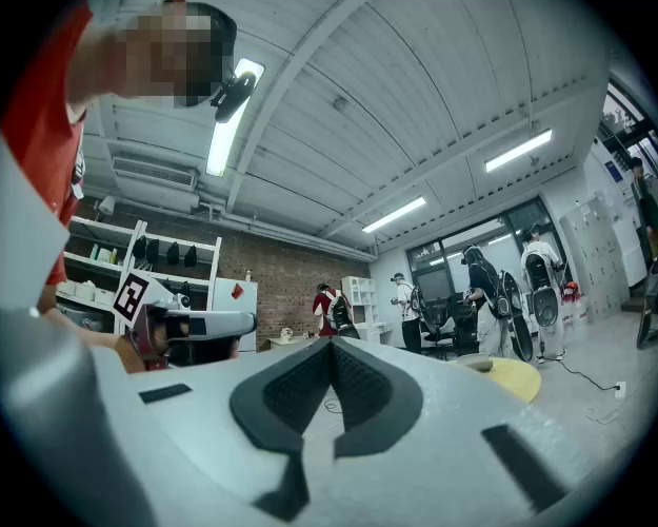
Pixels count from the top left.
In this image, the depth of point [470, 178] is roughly 2.02 metres.
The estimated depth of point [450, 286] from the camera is 3.20 metres.
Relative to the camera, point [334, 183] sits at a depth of 2.27 metres.
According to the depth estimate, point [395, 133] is 1.46 metres from the camera.
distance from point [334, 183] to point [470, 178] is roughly 2.43 metres
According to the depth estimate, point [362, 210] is 2.68 metres from the camera.
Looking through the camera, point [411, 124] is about 1.33 metres away.
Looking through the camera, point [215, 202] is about 2.04 metres away.
